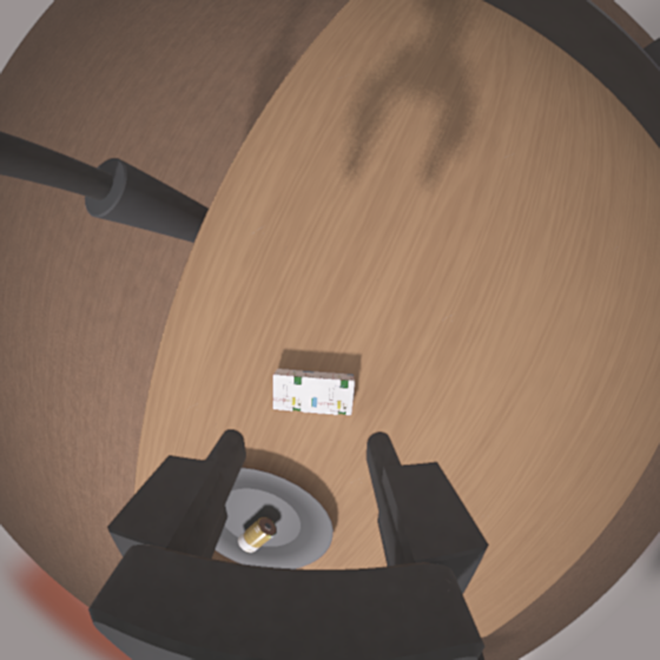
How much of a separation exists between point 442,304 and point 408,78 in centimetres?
30.4

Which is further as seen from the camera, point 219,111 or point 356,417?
point 219,111

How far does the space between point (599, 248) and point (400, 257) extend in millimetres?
328

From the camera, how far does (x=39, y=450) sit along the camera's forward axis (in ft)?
3.69

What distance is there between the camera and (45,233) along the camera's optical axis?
36.43 inches

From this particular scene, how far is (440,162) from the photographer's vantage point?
29.1 cm

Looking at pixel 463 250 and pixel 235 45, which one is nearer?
pixel 463 250

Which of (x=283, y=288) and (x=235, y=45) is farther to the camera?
(x=235, y=45)

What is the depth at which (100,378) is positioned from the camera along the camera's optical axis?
1012 mm

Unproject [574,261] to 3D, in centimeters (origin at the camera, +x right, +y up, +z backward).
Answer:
(34.0, 9.6, -29.9)

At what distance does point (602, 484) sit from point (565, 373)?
0.34 m

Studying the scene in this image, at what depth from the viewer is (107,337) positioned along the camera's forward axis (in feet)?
3.22

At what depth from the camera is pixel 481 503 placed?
0.35m

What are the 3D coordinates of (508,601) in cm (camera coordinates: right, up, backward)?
(45.2, -68.7, -40.7)

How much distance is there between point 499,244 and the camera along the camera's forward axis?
302 millimetres

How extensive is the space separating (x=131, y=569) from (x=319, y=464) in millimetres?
335

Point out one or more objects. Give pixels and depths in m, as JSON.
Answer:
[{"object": "box", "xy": [312, 391], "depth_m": 0.311}, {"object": "plate", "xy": [285, 513], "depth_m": 0.360}, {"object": "battery", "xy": [257, 534], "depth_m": 0.333}]

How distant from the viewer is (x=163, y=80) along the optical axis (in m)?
0.81
